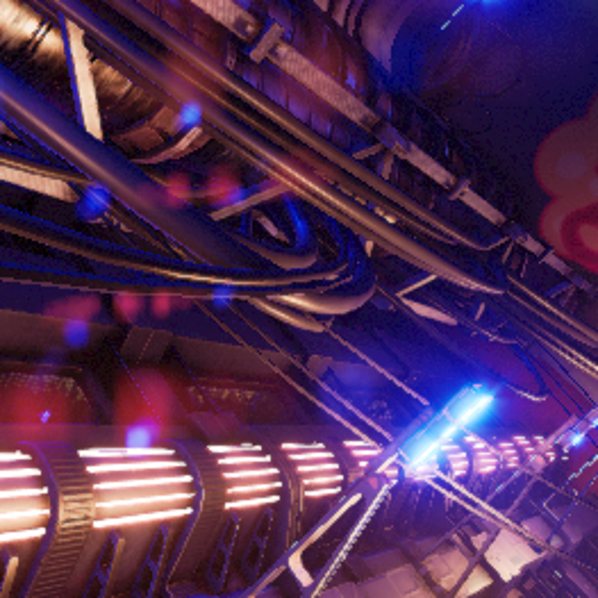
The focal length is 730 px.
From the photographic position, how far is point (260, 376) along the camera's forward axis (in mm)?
13111

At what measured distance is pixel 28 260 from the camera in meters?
9.16

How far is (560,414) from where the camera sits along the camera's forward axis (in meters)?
21.9

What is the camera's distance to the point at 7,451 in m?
5.74

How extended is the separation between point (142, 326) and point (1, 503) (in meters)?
4.84

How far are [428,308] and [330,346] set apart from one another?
3.10m

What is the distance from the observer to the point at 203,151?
693cm

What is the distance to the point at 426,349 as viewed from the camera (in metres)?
22.1

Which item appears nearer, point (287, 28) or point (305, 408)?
point (287, 28)

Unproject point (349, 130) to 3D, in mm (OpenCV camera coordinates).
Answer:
(524, -2025, 8795)

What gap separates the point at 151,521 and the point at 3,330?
9.90 feet

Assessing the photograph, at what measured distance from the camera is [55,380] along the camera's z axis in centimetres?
886

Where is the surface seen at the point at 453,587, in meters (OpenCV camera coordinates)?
(1.85, 3.66, 10.11)

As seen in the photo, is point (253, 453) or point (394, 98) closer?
point (253, 453)

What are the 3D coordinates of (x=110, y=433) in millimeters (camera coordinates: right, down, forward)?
(-2046, 1415, 7595)

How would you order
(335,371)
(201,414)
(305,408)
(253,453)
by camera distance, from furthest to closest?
(335,371)
(305,408)
(201,414)
(253,453)

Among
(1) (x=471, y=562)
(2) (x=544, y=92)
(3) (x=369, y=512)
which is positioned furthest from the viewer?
(2) (x=544, y=92)

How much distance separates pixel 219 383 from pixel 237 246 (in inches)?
322

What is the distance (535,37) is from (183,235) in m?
20.1

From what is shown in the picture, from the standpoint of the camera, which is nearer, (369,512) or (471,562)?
(369,512)

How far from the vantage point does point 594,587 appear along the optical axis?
55.1 feet

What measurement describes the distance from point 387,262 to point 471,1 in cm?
802

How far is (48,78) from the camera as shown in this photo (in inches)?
206
